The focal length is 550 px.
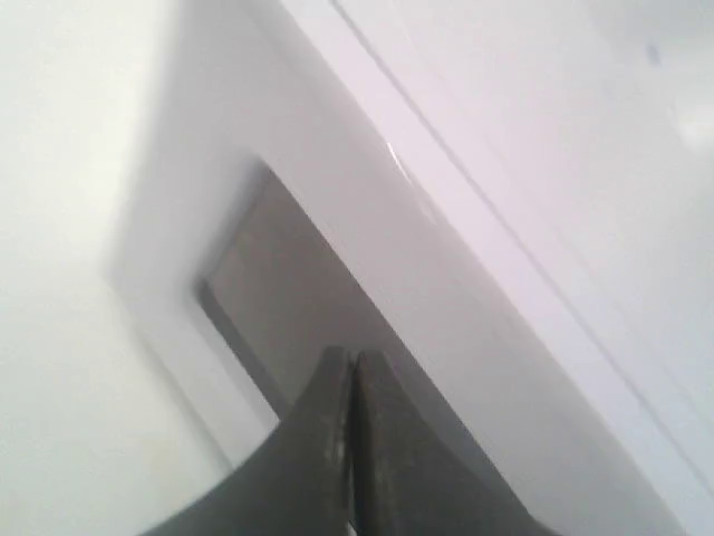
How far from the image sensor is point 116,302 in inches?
14.82

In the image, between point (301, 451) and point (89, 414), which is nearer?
point (301, 451)

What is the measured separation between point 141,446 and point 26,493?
64mm

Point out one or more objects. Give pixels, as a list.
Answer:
- window [275, 295]

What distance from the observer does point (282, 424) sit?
0.274 feet

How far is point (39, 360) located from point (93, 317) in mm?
40

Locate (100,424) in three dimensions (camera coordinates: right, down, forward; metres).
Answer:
(-0.155, 0.111, 0.338)

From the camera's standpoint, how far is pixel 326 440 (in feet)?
0.26

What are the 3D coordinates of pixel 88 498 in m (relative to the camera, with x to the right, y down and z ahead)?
(-0.151, 0.145, 0.315)

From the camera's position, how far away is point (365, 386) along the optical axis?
0.319ft

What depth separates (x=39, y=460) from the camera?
12.27 inches

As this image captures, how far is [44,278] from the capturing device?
0.36 m

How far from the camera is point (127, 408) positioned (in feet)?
1.15

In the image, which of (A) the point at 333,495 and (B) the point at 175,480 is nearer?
(A) the point at 333,495

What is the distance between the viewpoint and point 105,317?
1.210 feet

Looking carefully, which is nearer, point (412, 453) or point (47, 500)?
point (412, 453)

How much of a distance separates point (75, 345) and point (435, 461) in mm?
336
